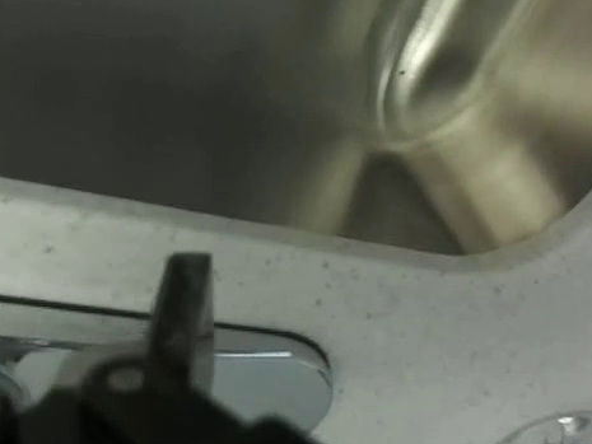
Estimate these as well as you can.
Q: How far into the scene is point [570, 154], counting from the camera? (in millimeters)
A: 348 mm.
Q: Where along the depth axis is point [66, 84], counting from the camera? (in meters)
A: 0.396 m.
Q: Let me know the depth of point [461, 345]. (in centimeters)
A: 34.3 cm.
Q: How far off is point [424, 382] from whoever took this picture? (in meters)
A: 0.352 m.
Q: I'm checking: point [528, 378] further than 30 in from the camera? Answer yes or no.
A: No.
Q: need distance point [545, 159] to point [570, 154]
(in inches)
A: 0.6 in.
